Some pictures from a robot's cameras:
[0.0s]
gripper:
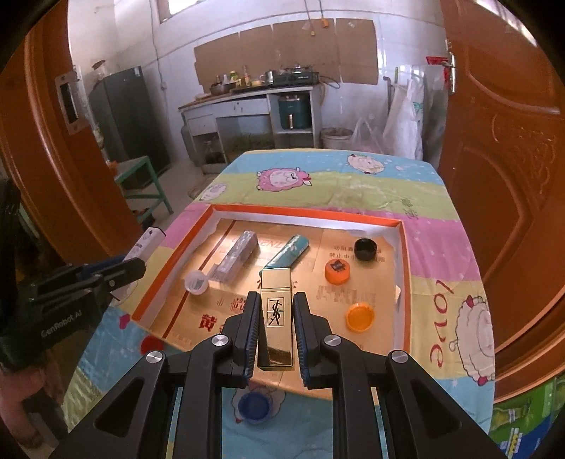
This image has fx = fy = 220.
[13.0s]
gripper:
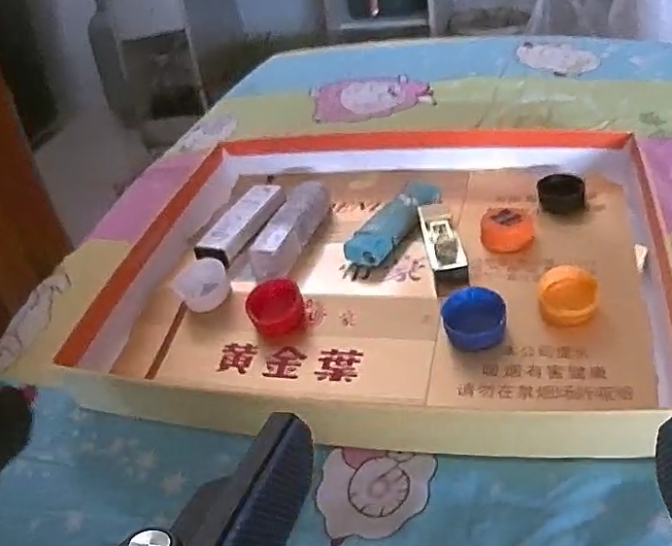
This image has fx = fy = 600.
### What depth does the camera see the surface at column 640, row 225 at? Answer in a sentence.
I'd say 0.302 meters.

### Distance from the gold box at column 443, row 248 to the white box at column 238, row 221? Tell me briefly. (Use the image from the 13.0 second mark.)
Around 0.141 meters.

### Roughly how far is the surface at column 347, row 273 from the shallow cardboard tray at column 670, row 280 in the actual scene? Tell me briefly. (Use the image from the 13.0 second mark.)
Roughly 0.169 meters.

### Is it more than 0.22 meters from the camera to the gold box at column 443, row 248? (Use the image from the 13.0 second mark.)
yes

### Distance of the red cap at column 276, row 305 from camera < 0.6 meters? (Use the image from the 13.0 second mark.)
yes

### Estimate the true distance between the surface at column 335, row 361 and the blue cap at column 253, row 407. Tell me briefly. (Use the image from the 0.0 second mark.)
About 0.146 meters, straight-line.

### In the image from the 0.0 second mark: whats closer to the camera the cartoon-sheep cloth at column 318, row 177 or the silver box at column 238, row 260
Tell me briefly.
The silver box, it seems.

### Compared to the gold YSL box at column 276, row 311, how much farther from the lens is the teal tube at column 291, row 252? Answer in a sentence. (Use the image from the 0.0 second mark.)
The gap is 0.160 meters.

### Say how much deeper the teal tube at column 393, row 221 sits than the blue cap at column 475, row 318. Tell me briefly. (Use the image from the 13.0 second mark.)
About 0.066 meters.

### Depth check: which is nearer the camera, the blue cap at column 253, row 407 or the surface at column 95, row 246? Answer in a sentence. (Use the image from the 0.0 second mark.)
That's the blue cap at column 253, row 407.

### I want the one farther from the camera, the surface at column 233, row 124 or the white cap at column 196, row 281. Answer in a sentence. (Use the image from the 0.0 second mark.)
It's the surface at column 233, row 124.

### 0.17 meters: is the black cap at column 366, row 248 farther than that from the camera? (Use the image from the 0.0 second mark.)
yes

